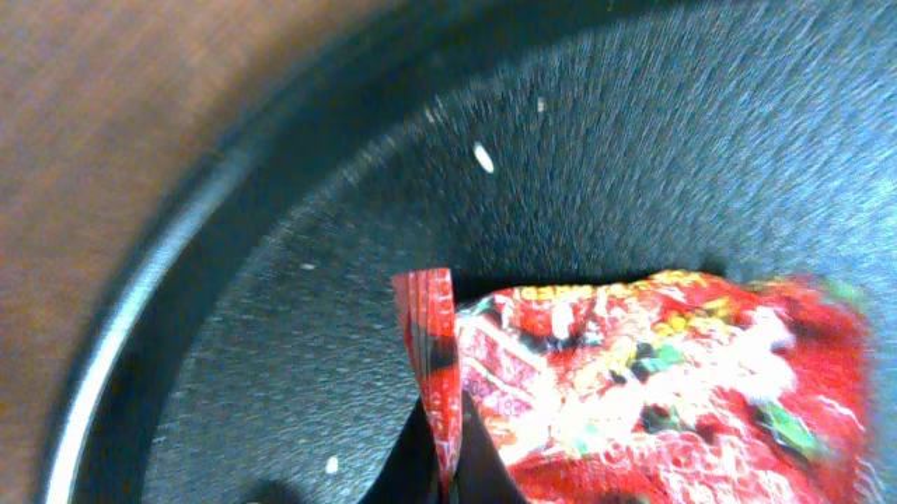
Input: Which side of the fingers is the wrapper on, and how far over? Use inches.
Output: Right 2.3 inches.
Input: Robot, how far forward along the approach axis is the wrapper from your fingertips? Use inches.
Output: 0.9 inches.
